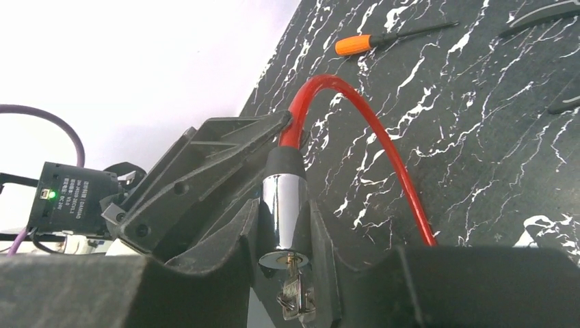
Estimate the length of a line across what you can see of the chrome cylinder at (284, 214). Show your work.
Actual size ~ 4.4 cm
Opposite edges: (284, 173), (284, 268)
Size in pixels = 268 - 173 = 95 px
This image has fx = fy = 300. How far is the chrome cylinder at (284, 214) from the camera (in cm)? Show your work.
Distance from the camera = focal length * actual size / size in pixels = 300 * 4.4 / 95 = 13.9 cm
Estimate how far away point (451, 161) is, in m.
0.351
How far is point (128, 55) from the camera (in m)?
0.588
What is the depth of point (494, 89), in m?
0.334
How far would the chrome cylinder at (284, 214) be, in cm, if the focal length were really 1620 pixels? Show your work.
Distance from the camera = focal length * actual size / size in pixels = 1620 * 4.4 / 95 = 75.0 cm
